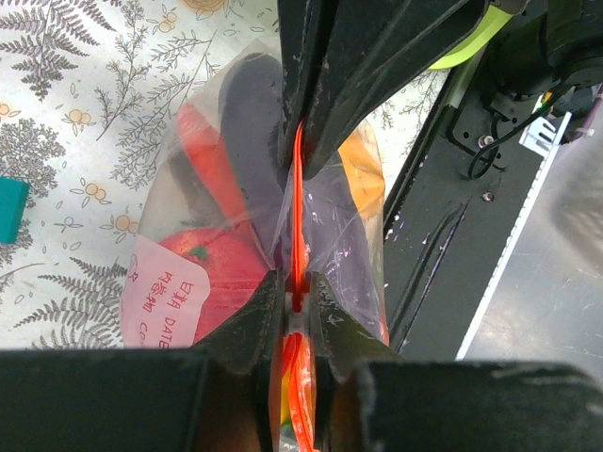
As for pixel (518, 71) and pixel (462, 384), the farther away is pixel (518, 71).
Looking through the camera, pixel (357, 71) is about 10.2 cm away.
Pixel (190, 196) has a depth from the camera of 17.4 cm.
